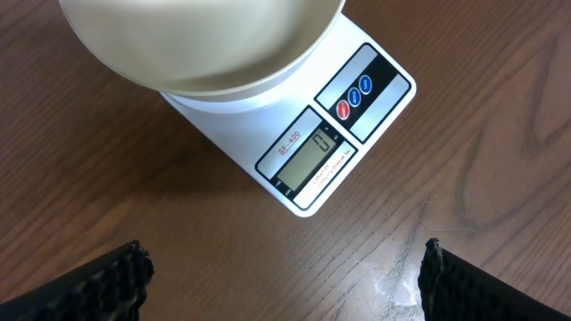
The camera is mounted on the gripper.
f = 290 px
- Determine the axial distance between the fingertips and the white scale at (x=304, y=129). (Unit: centimeters) Roughly is fine. Say it as you would aloud.
- fifteen centimetres
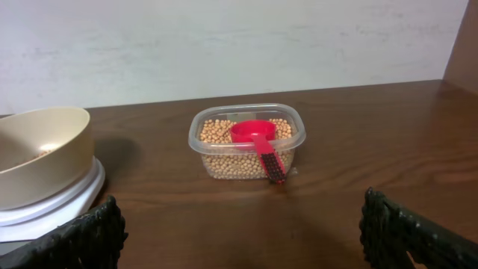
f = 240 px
- Determine the axial distance between the fingertips and the white scale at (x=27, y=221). (Unit: centimeters) Roughly is fine. Say it as you would aloud.
- fourteen centimetres
